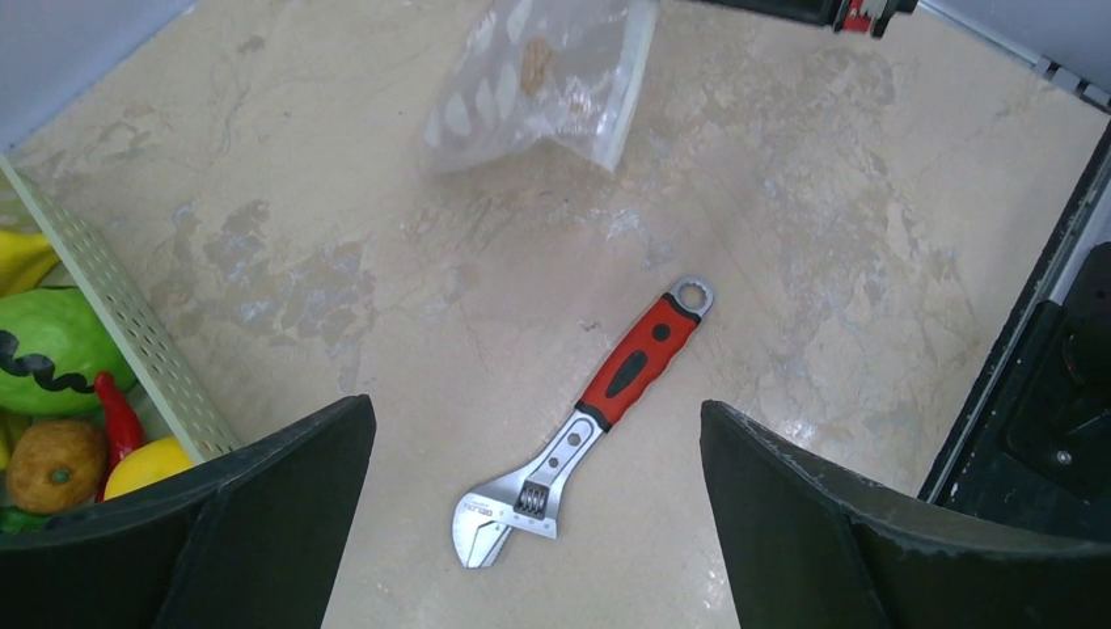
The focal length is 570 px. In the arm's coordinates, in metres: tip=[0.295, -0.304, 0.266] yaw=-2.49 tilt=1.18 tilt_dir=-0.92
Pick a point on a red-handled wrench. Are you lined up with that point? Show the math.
Red-handled wrench: pixel (511, 503)
Spot straight below the gripper: (547, 475)
Error right in the picture ≈ -0.023 m
Error up in the picture ≈ -0.019 m
Picture right, in the arm's axes = (cos(yaw), sin(yaw)) = (cos(-2.49), sin(-2.49)) = (-0.795, -0.606)
Picture up, in the arm's axes = (-sin(yaw), cos(yaw)) = (0.606, -0.795)
Move = error right × picture right + error up × picture up = -0.023 × (-0.795, -0.606) + (-0.019) × (0.606, -0.795) = (0.007, 0.029) m
New position = tip + move = (0.295, -0.304) + (0.007, 0.029) = (0.302, -0.275) m
Distance to move = √(0.007² + 0.029²) = 0.030 m
Lined up (within 0.02 m)? 0.030 ≥ 0.02, so no
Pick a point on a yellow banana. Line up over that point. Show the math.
Yellow banana: pixel (29, 258)
Spot straight below the gripper: (547, 475)
Error right in the picture ≈ -0.350 m
Error up in the picture ≈ 0.133 m
Picture right, in the arm's axes = (cos(yaw), sin(yaw)) = (cos(-2.49), sin(-2.49)) = (-0.795, -0.606)
Picture up, in the arm's axes = (-sin(yaw), cos(yaw)) = (0.606, -0.795)
Move = error right × picture right + error up × picture up = -0.350 × (-0.795, -0.606) + 0.133 × (0.606, -0.795) = (0.359, 0.106) m
New position = tip + move = (0.295, -0.304) + (0.359, 0.106) = (0.654, -0.198) m
Distance to move = √(0.359² + 0.106²) = 0.374 m
Lined up before the move (within 0.02 m)? 0.374 ≥ 0.02, so no
